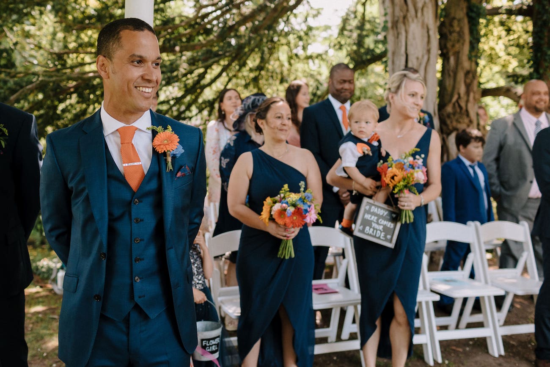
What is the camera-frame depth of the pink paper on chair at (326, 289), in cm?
502.3
